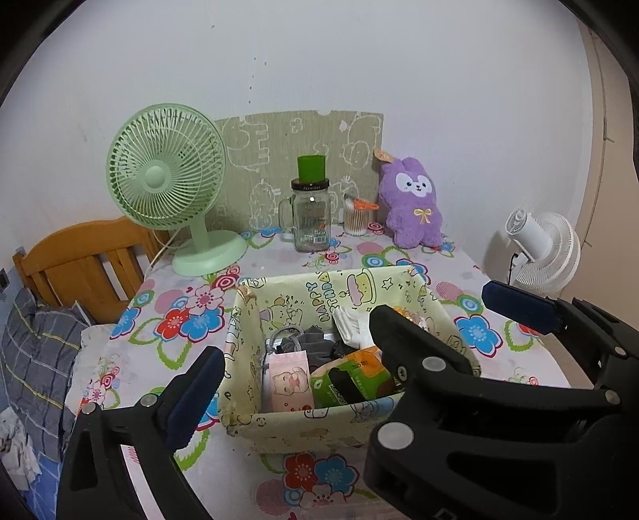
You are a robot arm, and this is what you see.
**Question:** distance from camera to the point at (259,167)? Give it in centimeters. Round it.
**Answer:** about 51 cm

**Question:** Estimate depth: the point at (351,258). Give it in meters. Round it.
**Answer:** about 0.47 m

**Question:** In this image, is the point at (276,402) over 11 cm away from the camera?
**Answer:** yes

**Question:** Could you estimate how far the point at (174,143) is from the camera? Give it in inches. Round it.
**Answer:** about 10 in

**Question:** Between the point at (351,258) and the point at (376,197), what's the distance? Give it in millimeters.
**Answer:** about 218 mm

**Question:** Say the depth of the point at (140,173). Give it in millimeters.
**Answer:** about 266 mm

